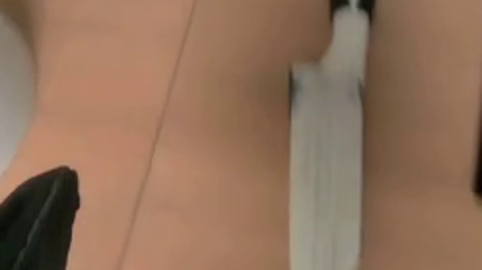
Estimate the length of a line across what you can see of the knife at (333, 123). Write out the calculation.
Physical size ≈ 4.3 cm
Endpoints: (293, 121), (363, 125)
Size in pixels = √((363 - 293)² + (125 - 121)²) = 70 px
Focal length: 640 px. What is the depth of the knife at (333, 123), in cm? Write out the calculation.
Distance = focal length · physical size / size in pixels = 640 · 4.3 / 70 = 39.3 cm
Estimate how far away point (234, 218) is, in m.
0.387
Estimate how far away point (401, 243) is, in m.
0.374
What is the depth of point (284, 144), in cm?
40.1
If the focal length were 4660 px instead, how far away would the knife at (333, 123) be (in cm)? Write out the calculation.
Distance = focal length · physical size / size in pixels = 4660 · 4.3 / 70 = 286.3 cm
